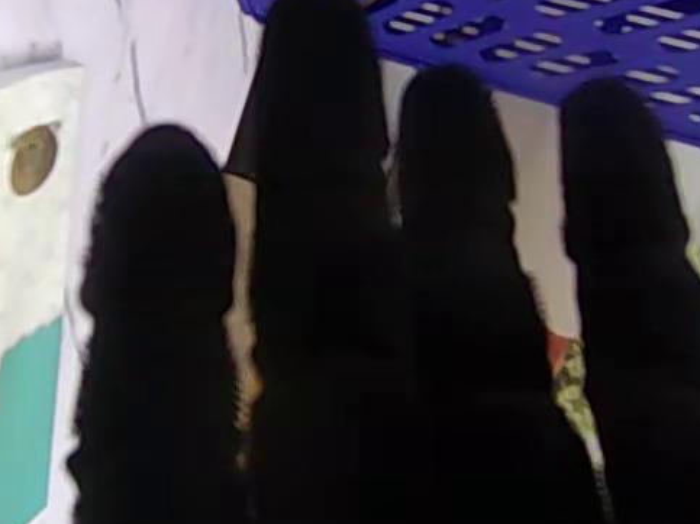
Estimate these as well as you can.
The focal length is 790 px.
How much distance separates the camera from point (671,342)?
10.0cm
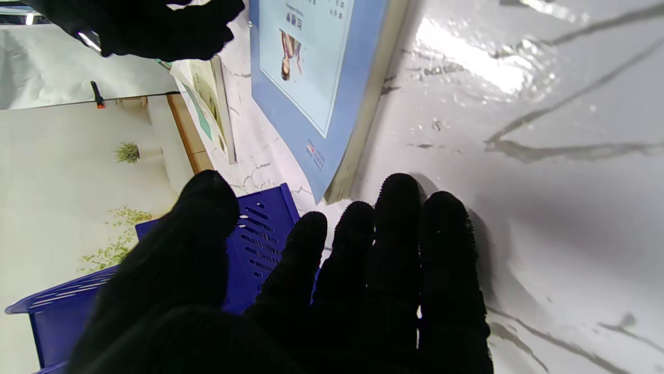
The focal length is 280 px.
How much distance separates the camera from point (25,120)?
86.8cm
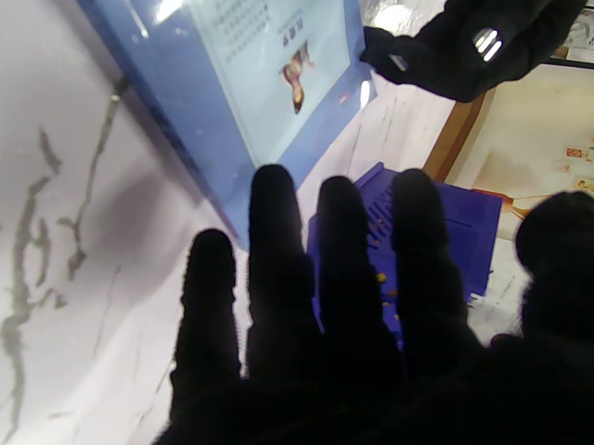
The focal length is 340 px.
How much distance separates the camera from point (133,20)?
10.0cm
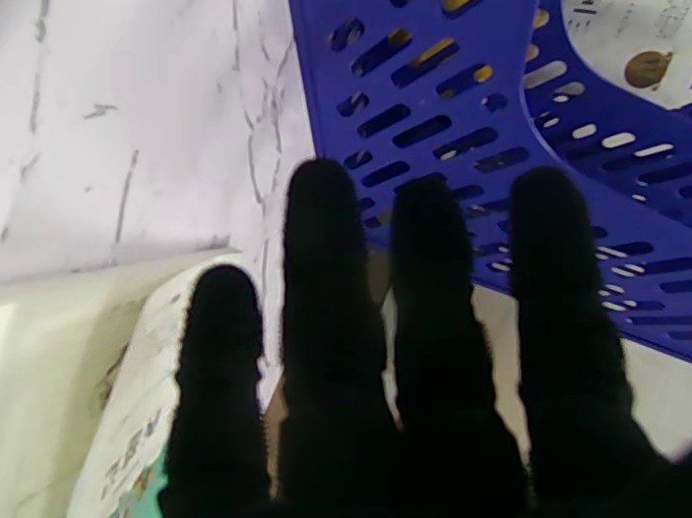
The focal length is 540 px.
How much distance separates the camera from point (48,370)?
23.3cm
